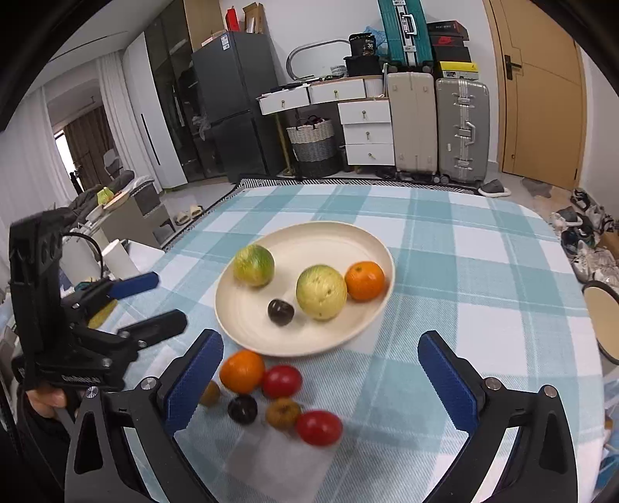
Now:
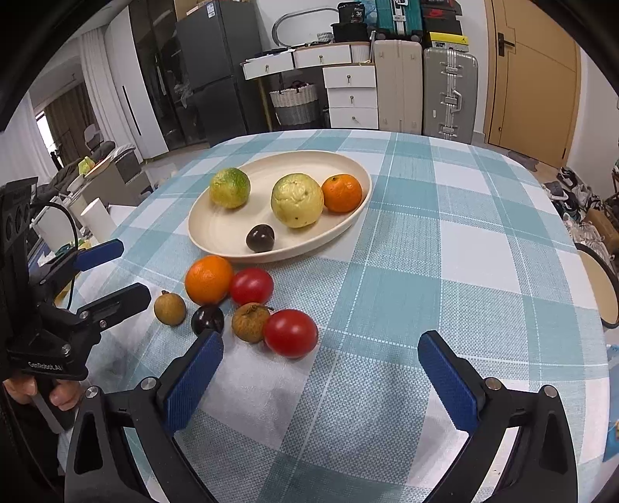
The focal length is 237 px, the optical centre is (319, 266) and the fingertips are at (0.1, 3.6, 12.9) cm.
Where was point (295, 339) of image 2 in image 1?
[322, 434]
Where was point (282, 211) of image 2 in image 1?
[307, 306]
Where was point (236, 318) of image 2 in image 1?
[270, 413]
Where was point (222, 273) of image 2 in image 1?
[255, 368]
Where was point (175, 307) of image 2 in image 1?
[210, 392]
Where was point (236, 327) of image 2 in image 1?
[269, 420]
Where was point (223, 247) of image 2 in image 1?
[251, 331]
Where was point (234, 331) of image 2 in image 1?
[267, 421]
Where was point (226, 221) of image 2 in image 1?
[252, 298]
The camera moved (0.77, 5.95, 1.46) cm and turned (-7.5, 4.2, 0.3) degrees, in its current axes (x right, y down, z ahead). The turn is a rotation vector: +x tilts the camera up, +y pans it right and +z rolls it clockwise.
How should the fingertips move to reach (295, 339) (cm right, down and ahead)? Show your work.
Same point in image 1: (322, 434)
Lens distortion: too large to triangulate
Depth ≈ 13.7 cm
Right of the camera = (x − centre x) × depth / focal length = (295 − 319) × 13.7 / 237 = -1.4 cm
Down from the camera = (y − centre y) × depth / focal length = (339 − 266) × 13.7 / 237 = 4.2 cm
Offset = (right, down, depth) − fingertips = (-1.4, 4.2, 13.7) − (0.1, 3.6, 12.9) = (-1.5, 0.6, 0.8) cm
Between the fingers? maybe
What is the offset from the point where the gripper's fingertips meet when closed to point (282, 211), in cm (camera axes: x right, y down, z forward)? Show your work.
Same point in image 1: (307, 306)
Lens distortion: small
Corrected for the turn = (307, 306) rotated by (7.5, -4.2, -0.3) degrees = (290, 275)
Parallax in y = 275 − 211 = 64 px
Pixels from centre = 275 − 266 = 9 px
Depth = (focal length × move down − pixels from centre × move ahead) / parallax = (237 × 5.95 − 9 × 1.46) / 64 = (1410.15 − 13.14) / 64 = 1397.01 / 64 = 21.8 cm
Right of the camera ≈ -3.5 cm
Down from the camera ≈ -5.3 cm
Offset = (right, down, depth) − fingertips = (-3.5, -5.3, 21.8) − (0.1, 3.6, 12.9) = (-3.6, -8.9, 8.9) cm
Between the fingers? no
